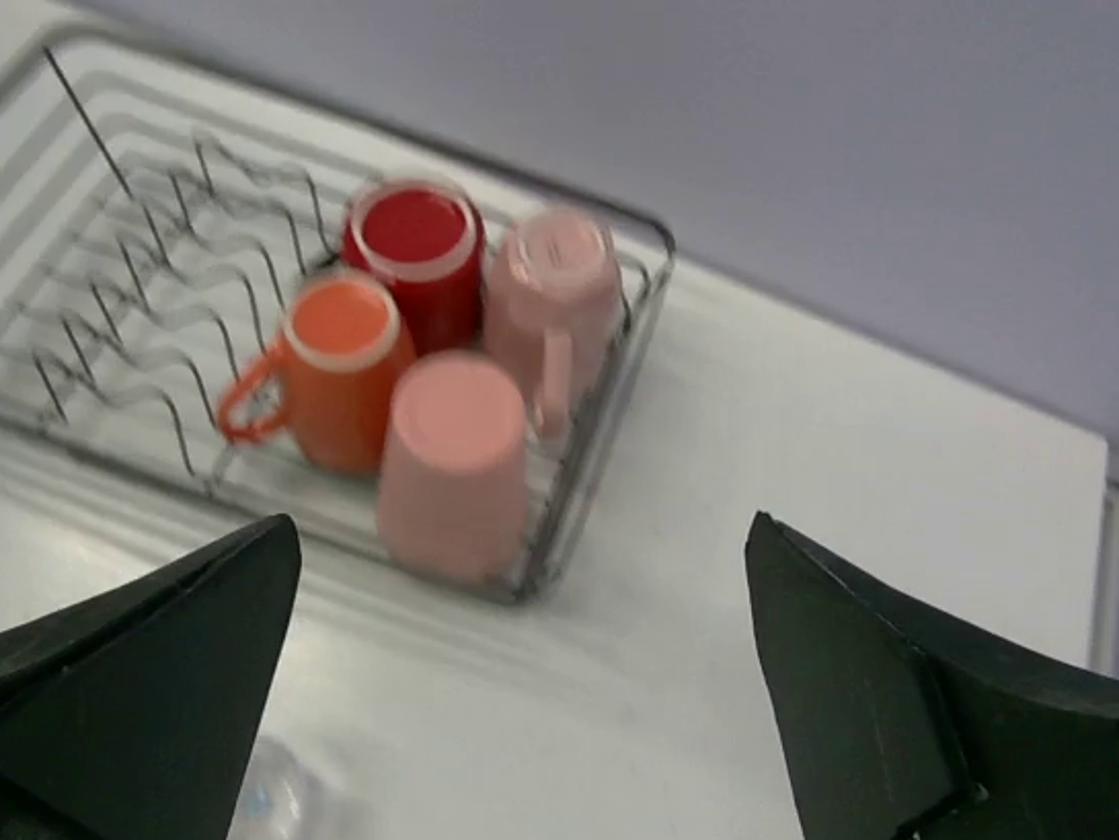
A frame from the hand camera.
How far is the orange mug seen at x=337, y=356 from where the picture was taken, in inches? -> 15.7 inches
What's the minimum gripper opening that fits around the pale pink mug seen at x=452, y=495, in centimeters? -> 6.7 centimeters
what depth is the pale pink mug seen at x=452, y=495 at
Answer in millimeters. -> 370 millimeters
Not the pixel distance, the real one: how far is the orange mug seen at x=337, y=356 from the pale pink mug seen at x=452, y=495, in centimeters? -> 9.5 centimeters
